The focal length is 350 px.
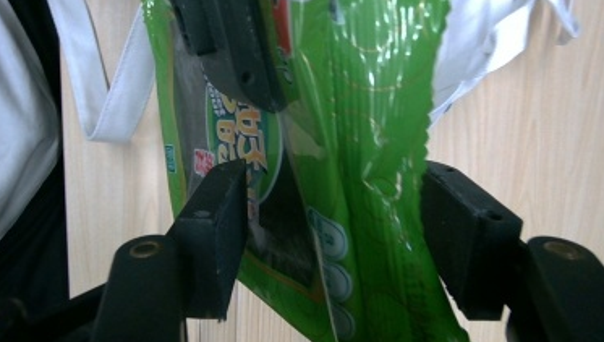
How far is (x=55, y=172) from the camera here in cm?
33.9

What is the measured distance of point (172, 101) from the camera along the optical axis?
0.149m

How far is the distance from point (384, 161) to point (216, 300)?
2.50 inches

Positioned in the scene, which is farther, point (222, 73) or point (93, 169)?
point (93, 169)

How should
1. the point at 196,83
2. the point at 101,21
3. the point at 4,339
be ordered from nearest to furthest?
the point at 4,339 → the point at 196,83 → the point at 101,21

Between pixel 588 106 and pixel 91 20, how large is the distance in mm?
471

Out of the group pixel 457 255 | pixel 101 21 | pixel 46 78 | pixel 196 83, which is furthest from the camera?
pixel 46 78

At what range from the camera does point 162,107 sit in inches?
6.17

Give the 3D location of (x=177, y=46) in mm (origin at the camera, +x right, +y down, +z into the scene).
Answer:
(-48, -48, 134)

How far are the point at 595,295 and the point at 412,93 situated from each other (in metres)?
0.056

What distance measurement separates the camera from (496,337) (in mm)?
379

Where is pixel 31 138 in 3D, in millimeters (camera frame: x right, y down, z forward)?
(-231, -28, 296)

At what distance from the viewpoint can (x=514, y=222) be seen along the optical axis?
0.084m

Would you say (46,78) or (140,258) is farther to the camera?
(46,78)

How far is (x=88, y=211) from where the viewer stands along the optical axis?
0.928 feet

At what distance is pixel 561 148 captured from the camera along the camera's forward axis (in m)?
0.363

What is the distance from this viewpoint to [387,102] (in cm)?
4.9

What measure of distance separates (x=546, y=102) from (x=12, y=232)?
21.19 inches

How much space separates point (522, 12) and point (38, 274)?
458mm

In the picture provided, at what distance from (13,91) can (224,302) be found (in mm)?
309

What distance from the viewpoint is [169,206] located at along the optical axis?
295 millimetres

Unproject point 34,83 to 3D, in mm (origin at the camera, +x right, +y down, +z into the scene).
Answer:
(-235, -77, 303)

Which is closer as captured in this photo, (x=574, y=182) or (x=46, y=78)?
(x=46, y=78)
